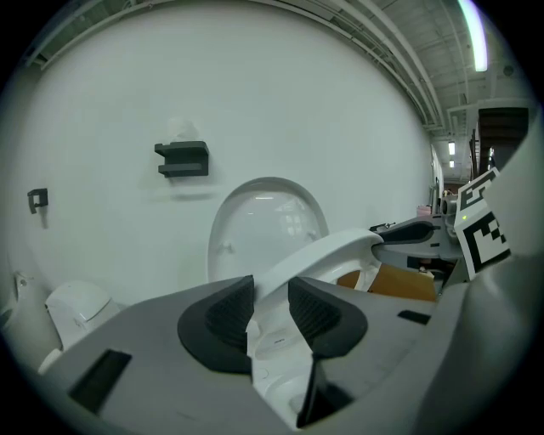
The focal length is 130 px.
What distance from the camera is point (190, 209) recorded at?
439 mm

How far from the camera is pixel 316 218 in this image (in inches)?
15.14

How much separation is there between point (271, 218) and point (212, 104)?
51.0 centimetres

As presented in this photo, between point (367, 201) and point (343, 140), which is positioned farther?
point (367, 201)

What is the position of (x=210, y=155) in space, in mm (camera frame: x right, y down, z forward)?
(-227, -226, 429)

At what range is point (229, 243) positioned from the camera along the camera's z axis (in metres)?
0.306

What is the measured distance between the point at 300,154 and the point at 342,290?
0.580 metres

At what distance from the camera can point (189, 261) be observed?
462 millimetres

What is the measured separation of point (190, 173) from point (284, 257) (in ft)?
1.417

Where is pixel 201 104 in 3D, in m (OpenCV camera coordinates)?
(-0.273, -0.440, 0.375)

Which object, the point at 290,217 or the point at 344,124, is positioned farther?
the point at 344,124

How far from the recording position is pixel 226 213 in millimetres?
295

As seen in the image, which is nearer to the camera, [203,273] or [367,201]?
[203,273]

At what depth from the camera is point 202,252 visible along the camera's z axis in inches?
18.72

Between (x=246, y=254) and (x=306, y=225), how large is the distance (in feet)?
0.648

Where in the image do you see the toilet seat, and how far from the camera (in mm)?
(333, 249), 104 mm

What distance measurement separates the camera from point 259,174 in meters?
0.499

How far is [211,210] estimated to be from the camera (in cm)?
46.4
